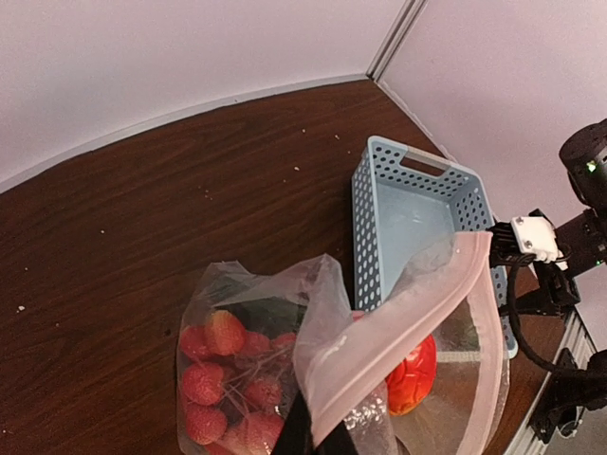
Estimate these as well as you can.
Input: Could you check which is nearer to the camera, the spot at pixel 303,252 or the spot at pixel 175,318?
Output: the spot at pixel 175,318
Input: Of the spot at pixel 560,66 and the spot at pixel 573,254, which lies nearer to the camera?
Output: the spot at pixel 573,254
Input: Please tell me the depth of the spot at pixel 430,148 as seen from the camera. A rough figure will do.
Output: 60 cm
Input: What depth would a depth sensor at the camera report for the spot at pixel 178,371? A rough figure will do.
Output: 28 cm
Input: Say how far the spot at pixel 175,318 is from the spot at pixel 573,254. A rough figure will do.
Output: 41 cm
